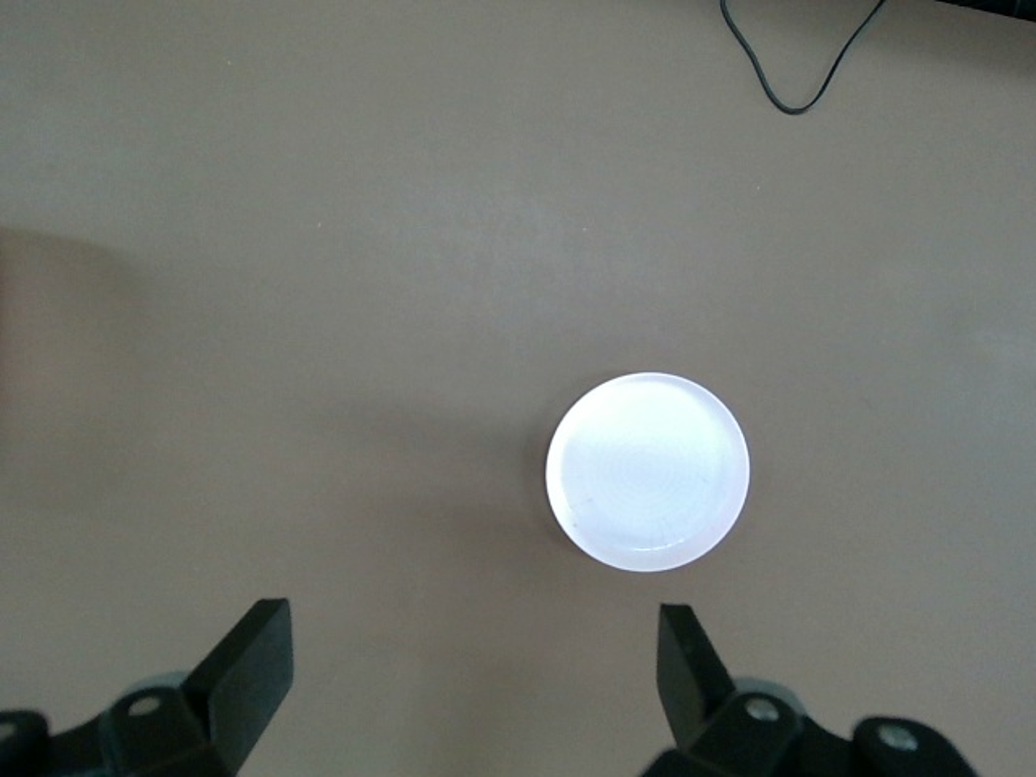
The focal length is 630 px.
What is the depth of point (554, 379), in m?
0.582
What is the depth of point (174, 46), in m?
0.559
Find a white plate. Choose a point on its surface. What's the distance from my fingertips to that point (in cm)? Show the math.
Where the fingertips would meet: at (480, 619), depth ~ 16.4 cm
White plate: at (649, 452), depth ~ 58.0 cm
Forward = object depth - fingertip depth = 58.0 - 16.4 = 41.6 cm
Right of the fingertips ~ 12.9 cm
Down from the fingertips ~ -0.3 cm
Distance = sqrt(forward**2 + right**2 + down**2) = sqrt(41.6**2 + 12.9**2 + (-0.3)**2) = 43.6 cm
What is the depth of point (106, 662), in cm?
61.3
